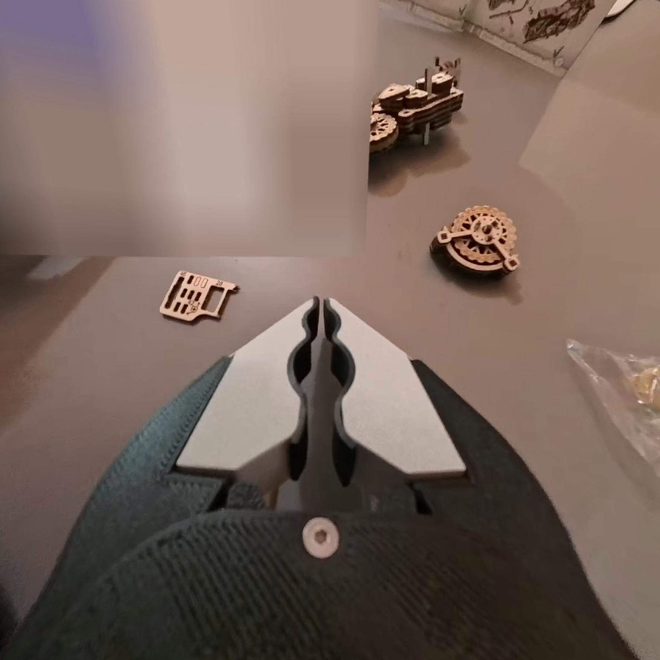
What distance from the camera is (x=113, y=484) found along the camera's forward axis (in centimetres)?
6.0

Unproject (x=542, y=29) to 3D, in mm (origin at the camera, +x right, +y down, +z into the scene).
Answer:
(151, -214, 218)

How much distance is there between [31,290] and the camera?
0.182 m

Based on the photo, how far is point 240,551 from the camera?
48 mm

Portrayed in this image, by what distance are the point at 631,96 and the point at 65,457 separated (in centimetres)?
41.4

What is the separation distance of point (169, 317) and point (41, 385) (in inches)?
2.96

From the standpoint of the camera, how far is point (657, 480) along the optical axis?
0.136 m

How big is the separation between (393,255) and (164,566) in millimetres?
168

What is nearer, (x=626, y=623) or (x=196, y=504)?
(x=196, y=504)

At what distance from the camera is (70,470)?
5.75 inches

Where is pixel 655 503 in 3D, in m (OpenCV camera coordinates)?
(0.138, 0.073, 0.133)

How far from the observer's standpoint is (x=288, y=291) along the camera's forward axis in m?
0.175

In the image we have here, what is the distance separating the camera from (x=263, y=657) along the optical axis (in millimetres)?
39

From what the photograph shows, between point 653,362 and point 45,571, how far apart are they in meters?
0.298

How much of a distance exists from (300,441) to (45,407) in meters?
0.167

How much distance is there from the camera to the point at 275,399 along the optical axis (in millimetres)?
80

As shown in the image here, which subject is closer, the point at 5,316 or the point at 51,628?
the point at 51,628

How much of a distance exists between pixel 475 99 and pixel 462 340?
7.34 inches

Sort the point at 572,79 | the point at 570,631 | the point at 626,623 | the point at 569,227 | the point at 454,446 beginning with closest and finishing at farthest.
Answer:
the point at 570,631 < the point at 454,446 < the point at 626,623 < the point at 569,227 < the point at 572,79

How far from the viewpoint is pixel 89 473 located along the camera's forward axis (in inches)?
5.72

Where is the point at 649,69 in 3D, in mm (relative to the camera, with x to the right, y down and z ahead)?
(231, -188, 223)

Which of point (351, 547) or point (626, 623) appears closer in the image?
point (351, 547)

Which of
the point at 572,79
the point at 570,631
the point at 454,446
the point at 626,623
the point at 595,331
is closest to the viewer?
the point at 570,631
